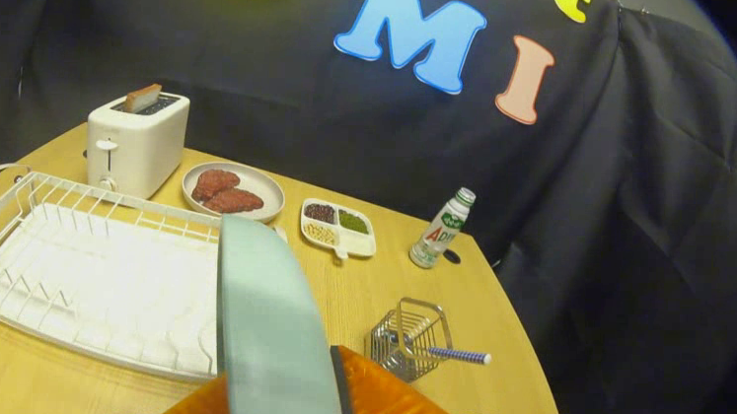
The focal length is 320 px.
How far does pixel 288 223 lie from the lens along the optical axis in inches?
24.71

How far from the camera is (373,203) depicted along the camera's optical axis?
2.951ft

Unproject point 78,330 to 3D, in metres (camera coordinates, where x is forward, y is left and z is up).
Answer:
(0.225, 0.317, -0.159)

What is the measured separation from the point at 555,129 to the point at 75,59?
1.392 metres

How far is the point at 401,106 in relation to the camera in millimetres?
764

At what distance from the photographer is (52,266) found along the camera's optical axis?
0.266 m

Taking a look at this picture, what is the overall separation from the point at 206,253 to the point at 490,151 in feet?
2.617

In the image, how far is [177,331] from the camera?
0.302 meters

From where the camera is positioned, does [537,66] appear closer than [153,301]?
No

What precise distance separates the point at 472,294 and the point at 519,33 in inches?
31.31

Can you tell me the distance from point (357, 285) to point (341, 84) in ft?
1.673

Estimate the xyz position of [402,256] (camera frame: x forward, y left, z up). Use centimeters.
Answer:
(69.1, -7.5, -12.2)

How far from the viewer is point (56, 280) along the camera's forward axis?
0.255 metres

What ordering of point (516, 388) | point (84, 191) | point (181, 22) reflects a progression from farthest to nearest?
point (181, 22)
point (516, 388)
point (84, 191)

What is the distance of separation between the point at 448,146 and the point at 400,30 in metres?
0.370

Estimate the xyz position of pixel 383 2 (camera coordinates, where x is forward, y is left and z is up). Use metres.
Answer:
(0.609, -0.062, 0.545)

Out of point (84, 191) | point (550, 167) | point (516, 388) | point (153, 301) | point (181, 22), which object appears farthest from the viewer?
point (550, 167)

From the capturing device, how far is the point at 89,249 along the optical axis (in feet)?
1.063

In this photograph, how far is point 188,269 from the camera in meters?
0.393

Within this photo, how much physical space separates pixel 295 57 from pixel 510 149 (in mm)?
660

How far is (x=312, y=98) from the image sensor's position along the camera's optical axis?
2.315ft

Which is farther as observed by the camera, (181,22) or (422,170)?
(422,170)
